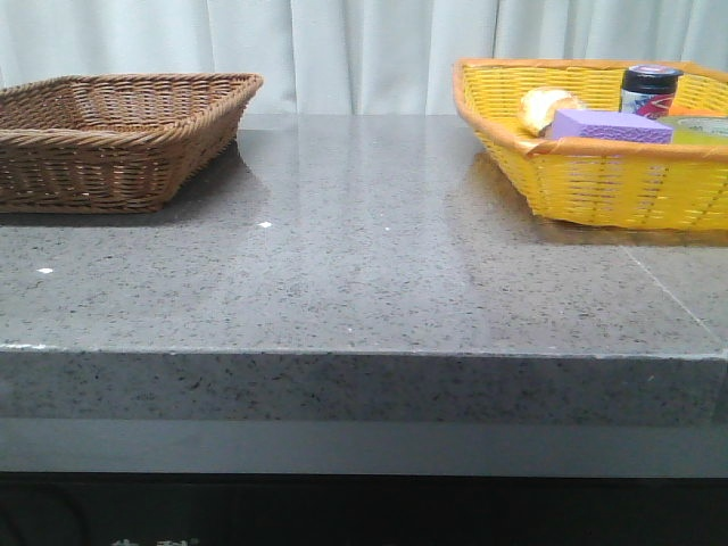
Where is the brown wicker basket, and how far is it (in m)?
(198, 115), 0.669 m
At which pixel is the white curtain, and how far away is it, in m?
(309, 57), 0.798 m
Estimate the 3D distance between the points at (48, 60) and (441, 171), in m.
0.603
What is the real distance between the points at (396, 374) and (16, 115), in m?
0.509
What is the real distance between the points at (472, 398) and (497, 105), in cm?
49.7
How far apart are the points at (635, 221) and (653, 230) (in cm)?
1.5
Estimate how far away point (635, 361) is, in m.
0.249
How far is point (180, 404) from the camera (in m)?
0.262
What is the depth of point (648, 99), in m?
0.523
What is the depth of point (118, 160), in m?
0.368
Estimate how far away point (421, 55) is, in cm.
82.2
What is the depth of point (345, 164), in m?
0.864
